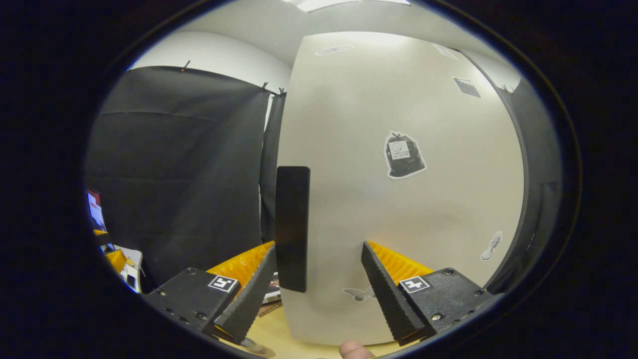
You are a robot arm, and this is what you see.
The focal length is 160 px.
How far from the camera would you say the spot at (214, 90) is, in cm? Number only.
73.1
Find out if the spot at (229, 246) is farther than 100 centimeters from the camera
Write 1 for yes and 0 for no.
0
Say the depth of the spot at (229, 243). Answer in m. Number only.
0.636
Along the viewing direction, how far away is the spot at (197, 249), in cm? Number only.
57.7
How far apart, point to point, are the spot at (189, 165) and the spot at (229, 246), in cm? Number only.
54.7
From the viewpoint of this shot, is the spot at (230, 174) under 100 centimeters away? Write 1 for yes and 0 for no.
1
